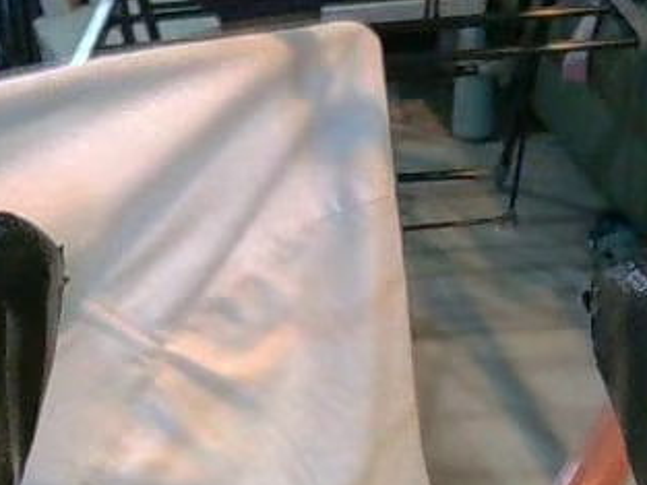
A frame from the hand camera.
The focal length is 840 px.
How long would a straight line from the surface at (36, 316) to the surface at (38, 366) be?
The direct distance between the surface at (36, 316) and the surface at (38, 366) works out to 0.6 cm.
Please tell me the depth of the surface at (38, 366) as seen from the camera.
The camera depth at the surface at (38, 366) is 8.9 cm.
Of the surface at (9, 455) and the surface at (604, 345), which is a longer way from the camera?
Ranking the surface at (9, 455) and the surface at (604, 345) by depth, the farther comes out as the surface at (604, 345).
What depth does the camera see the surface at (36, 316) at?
The surface at (36, 316) lies at roughly 8.7 cm from the camera.
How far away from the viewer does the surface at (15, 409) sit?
From the viewpoint of this photo, the surface at (15, 409) is 8.2 cm away.
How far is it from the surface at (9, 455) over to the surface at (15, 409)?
The real-world distance between the surface at (9, 455) and the surface at (15, 409) is approximately 0.5 cm.
